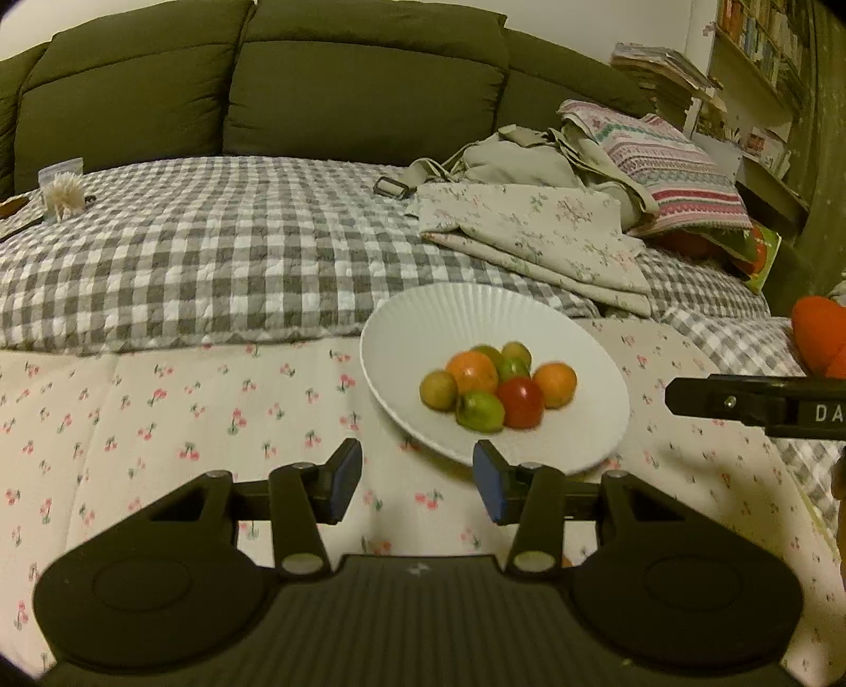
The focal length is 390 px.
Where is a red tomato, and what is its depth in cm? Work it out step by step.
Pixel: (521, 402)
Edge pixels: (514, 377), (528, 428)
Apparent size = sqrt((528 - 514)^2 + (428 - 377)^2) = 53 px
Physical size: about 3.8 cm
Distance = focal length * physical size / apparent size = 390 * 3.8 / 53 = 28.0 cm
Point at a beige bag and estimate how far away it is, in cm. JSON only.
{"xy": [518, 158], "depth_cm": 60.2}
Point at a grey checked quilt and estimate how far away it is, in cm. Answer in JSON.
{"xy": [211, 253], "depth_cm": 30.7}
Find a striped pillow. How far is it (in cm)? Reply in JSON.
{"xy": [666, 164], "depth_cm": 53.0}
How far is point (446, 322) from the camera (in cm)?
34.7
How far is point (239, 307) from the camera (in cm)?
30.1
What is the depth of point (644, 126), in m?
0.590
